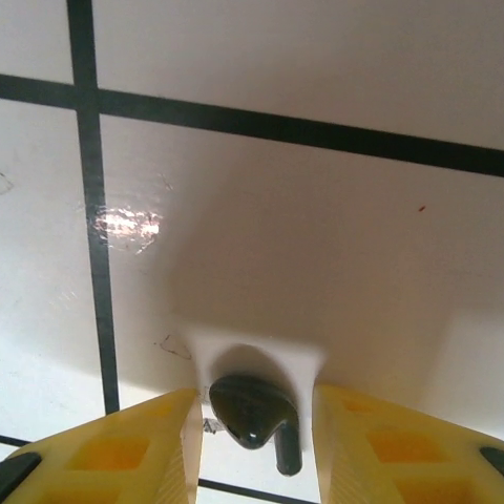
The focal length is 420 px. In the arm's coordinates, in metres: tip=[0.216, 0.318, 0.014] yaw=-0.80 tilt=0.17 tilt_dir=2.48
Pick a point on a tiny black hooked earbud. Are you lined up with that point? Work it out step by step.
Tiny black hooked earbud: at (252, 406)
Going straight down, the gripper lands at: (255, 409)
Offset right in the picture ≈ 0.001 m
Offset up in the picture ≈ 0.006 m
Picture right, in the arm's axes = (cos(yaw), sin(yaw)) = (cos(-0.80), sin(-0.80)) = (0.697, -0.717)
Picture up, in the arm's axes = (-sin(yaw), cos(yaw)) = (0.717, 0.697)
Move = offset right × picture right + offset up × picture up = 0.001 × (0.697, -0.717) + 0.006 × (0.717, 0.697) = (0.005, 0.003) m
New position = tip + move = (0.216, 0.318) + (0.005, 0.003) = (0.221, 0.321) m
Length of the move = √(0.005² + 0.003²) = 0.006 m
Lined up (within 0.02 m)? 0.006 < 0.02, so yes
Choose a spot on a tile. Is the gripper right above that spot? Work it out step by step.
Tile: at (5, 340)
Going straight down, the gripper lands at: (255, 409)
Offset right in the picture ≈ -0.060 m
Offset up in the picture ≈ 0.012 m
Picture right, in the arm's axes = (cos(yaw), sin(yaw)) = (cos(-0.80), sin(-0.80)) = (0.697, -0.717)
Picture up, in the arm's axes = (-sin(yaw), cos(yaw)) = (0.717, 0.697)
Move = offset right × picture right + offset up × picture up = -0.060 × (0.697, -0.717) + 0.012 × (0.717, 0.697) = (-0.033, 0.051) m
New position = tip + move = (0.216, 0.318) + (-0.033, 0.051) = (0.183, 0.369) m
Length of the move = √((-0.033)² + 0.051²) = 0.061 m
Lined up (within 0.02 m)? 0.061 ≥ 0.02, so no
